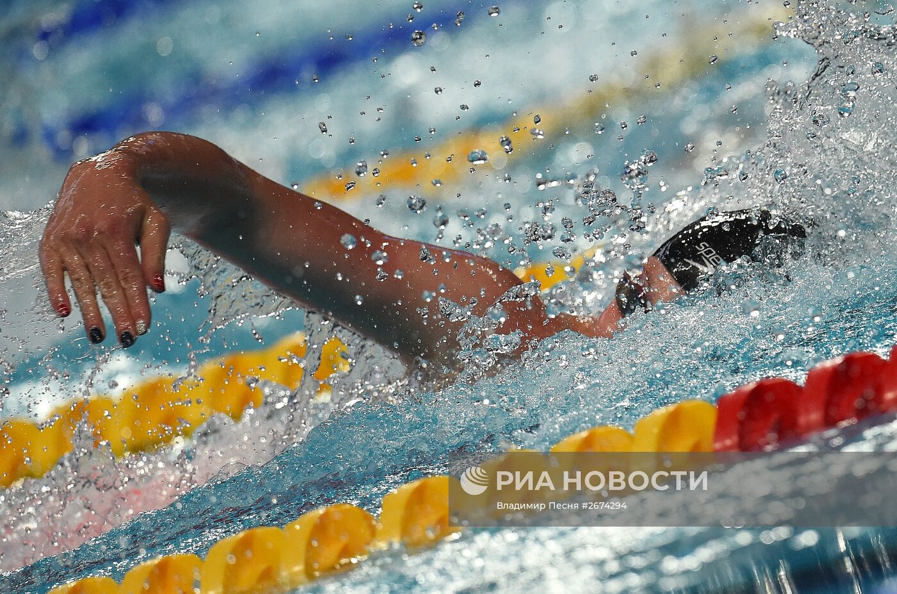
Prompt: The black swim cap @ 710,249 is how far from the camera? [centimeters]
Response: From where the picture was taken, the black swim cap @ 710,249 is about 135.5 centimeters away.

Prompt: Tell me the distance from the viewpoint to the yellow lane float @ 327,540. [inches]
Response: Along the camera's viewing axis, the yellow lane float @ 327,540 is 40.1 inches out.

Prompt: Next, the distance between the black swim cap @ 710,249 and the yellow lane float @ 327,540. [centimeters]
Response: The distance from the black swim cap @ 710,249 to the yellow lane float @ 327,540 is 55.9 centimeters.

